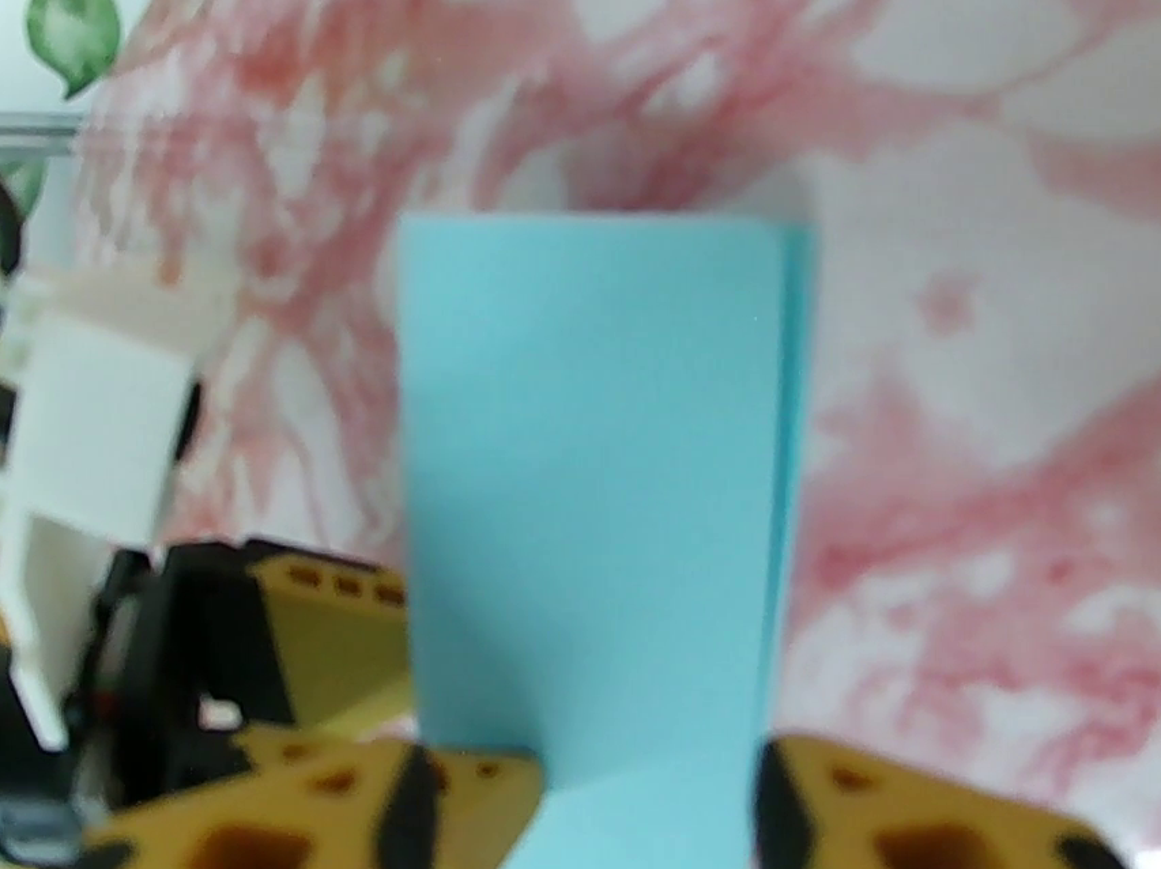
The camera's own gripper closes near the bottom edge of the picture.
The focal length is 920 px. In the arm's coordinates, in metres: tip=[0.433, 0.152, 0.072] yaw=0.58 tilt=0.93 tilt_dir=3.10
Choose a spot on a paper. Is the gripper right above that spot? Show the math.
Paper: at (594, 502)
Spot straight below the gripper: (925, 649)
Offset right in the image ≈ -0.061 m
Offset up in the image ≈ 0.021 m
Image right, in the arm's axes = (cos(yaw), sin(yaw)) = (cos(0.58), sin(0.58)) = (0.836, 0.548)
Image up, in the arm's axes = (-sin(yaw), cos(yaw)) = (-0.548, 0.836)
Move = offset right × image right + offset up × image up = -0.061 × (0.836, 0.548) + 0.021 × (-0.548, 0.836) = (-0.063, -0.016) m
Target = tip + move = (0.433, 0.152) + (-0.063, -0.016) = (0.370, 0.136) m
Length of the move = √((-0.063)² + (-0.016)²) = 0.065 m
Lined up (within 0.02 m)? 0.065 ≥ 0.02, so no
